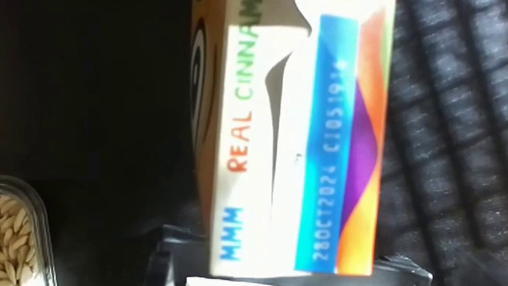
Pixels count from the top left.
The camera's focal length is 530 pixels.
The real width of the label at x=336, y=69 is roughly 1.2 centimetres.
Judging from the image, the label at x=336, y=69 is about 7.2 centimetres long.
